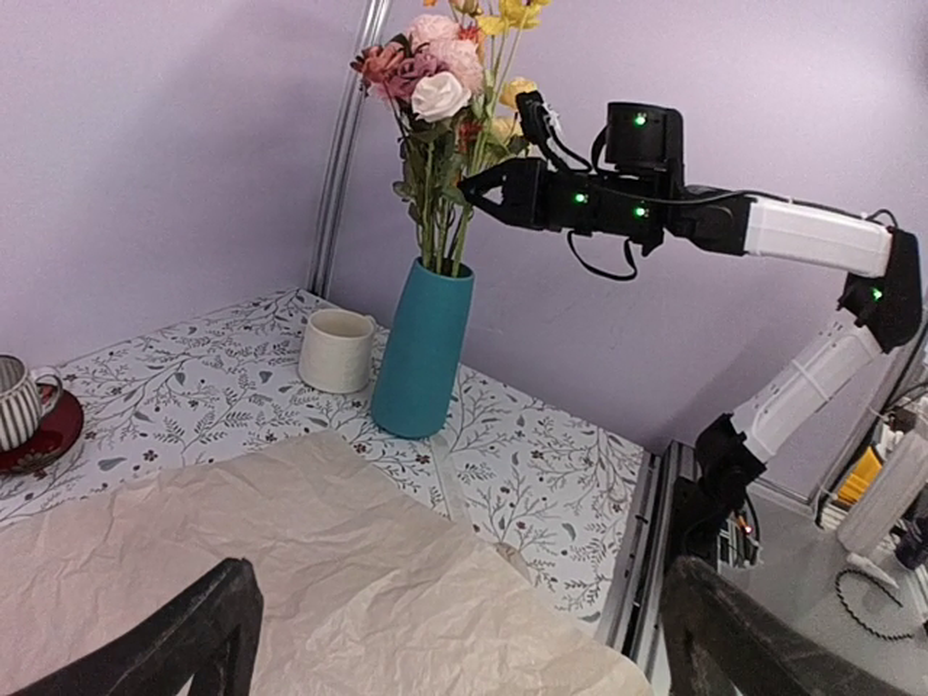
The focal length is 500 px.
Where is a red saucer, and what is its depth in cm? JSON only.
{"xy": [55, 435], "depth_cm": 40.0}
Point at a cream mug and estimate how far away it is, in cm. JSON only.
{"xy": [340, 337], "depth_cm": 61.5}
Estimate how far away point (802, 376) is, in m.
0.46
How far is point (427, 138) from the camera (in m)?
0.44
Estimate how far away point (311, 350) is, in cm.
63.2
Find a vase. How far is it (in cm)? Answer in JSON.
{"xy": [411, 402], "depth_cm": 57.9}
